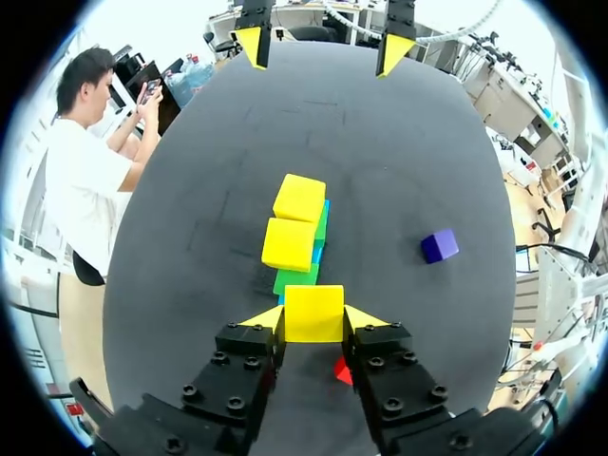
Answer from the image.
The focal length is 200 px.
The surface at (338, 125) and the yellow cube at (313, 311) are 270 mm apart.
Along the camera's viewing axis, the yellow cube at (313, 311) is 98 mm out.
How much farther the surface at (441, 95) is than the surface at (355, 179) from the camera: 78 mm.
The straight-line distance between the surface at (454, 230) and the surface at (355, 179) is 153 mm.
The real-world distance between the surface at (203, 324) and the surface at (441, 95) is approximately 629 mm.
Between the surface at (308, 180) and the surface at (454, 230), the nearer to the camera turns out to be the surface at (308, 180).
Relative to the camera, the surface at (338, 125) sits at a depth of 272 mm.
